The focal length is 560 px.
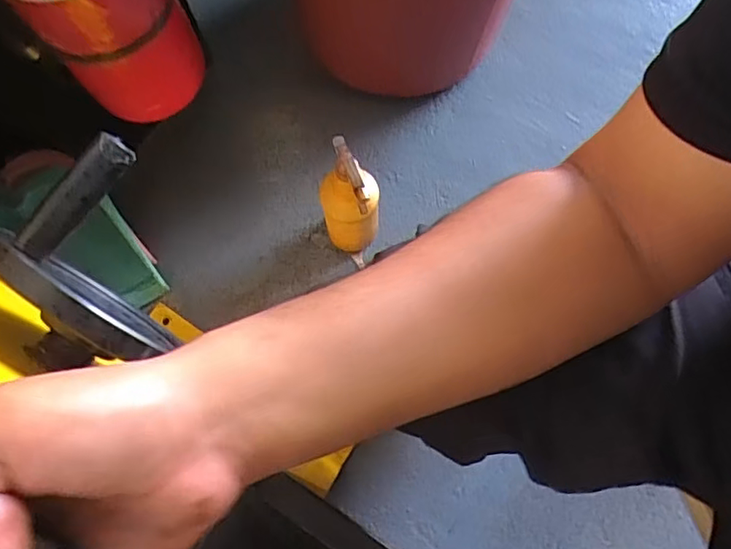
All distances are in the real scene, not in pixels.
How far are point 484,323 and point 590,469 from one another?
184 mm

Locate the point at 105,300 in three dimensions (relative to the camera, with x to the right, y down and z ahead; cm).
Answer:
(-18.8, 1.9, 40.5)

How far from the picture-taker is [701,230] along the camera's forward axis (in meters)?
0.262

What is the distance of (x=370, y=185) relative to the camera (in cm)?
82.1

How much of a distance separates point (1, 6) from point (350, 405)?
567 mm

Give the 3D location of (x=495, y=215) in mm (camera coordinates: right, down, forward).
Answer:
(65, -30, 278)

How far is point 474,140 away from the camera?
3.320 feet

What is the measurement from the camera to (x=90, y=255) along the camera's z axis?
2.865ft

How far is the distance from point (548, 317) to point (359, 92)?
0.864 meters

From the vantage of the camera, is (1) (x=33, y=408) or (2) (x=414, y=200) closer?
(1) (x=33, y=408)

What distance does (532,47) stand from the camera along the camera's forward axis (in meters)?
1.027

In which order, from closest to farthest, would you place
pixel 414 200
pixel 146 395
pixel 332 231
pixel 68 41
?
pixel 146 395 → pixel 68 41 → pixel 332 231 → pixel 414 200

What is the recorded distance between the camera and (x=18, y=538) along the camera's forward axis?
0.571 feet

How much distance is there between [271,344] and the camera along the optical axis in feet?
0.749

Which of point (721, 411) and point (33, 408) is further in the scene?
point (721, 411)

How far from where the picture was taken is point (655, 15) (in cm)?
107.0

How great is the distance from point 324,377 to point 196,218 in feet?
2.454

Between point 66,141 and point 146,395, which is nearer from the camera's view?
point 146,395

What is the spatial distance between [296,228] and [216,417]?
774 mm

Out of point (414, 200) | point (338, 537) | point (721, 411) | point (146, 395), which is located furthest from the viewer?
point (414, 200)

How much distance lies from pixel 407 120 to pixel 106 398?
90.5 cm

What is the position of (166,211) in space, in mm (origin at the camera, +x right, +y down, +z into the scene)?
(-318, -101, 895)

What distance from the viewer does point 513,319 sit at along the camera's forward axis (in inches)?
10.49
